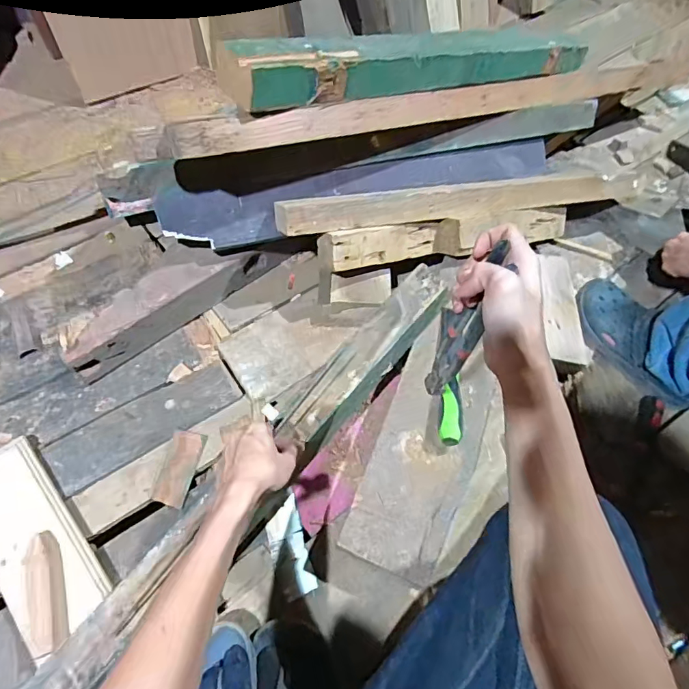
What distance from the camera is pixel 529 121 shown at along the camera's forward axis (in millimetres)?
925

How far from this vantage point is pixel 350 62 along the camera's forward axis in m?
0.686

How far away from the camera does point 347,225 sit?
777 mm

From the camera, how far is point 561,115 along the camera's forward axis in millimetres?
954

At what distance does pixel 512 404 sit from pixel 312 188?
61.4 cm

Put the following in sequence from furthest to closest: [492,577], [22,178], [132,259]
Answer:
[22,178], [132,259], [492,577]

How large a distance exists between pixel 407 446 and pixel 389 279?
0.327 m

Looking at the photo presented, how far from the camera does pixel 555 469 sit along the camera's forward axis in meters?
0.340

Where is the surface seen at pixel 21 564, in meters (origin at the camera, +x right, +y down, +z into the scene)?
(-0.438, 0.299, 0.622)

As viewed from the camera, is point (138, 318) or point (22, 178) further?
point (22, 178)

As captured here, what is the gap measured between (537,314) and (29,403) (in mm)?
823

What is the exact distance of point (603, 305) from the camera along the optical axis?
0.889 m

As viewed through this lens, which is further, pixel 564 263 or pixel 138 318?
pixel 564 263

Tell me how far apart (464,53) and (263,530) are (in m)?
0.897

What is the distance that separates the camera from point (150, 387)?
31.92 inches

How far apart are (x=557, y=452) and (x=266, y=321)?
2.113ft

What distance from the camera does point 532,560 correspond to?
33.3 cm

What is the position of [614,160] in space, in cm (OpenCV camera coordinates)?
(73.5, -50.0, 125.0)

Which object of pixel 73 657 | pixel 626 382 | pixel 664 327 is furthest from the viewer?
pixel 626 382

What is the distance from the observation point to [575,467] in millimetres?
343

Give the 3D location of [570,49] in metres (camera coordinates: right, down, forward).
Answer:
(0.528, -0.689, 1.072)

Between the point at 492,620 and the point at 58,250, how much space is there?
1026 mm

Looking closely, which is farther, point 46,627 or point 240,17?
point 240,17
